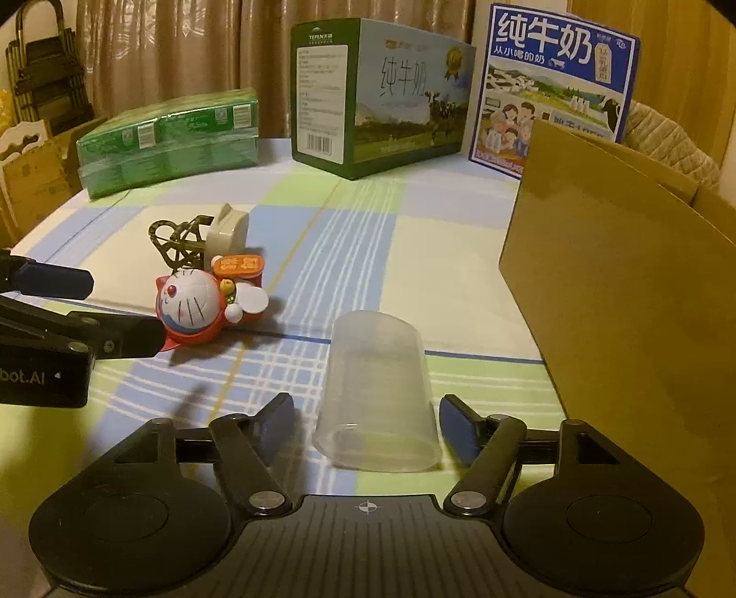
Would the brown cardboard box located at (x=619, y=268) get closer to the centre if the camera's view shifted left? no
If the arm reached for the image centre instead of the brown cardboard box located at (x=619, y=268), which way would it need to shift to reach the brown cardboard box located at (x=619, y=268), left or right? right
